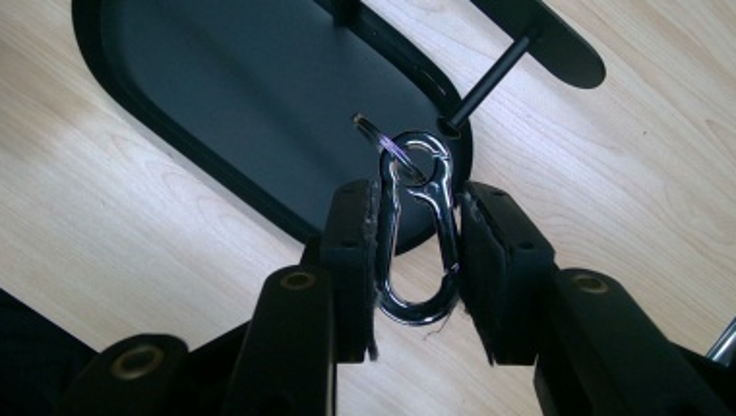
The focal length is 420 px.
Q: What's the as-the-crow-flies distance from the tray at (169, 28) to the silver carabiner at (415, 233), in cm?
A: Straight line: 23.5 cm.
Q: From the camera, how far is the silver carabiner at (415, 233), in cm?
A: That's 32.0 cm.
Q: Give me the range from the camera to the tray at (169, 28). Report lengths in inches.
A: Depth: 12.1 in.
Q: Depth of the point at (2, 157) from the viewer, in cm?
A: Maybe 31.2 cm.
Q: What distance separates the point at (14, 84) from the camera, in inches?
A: The depth is 12.1 in.
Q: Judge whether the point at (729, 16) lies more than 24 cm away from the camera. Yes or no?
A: yes
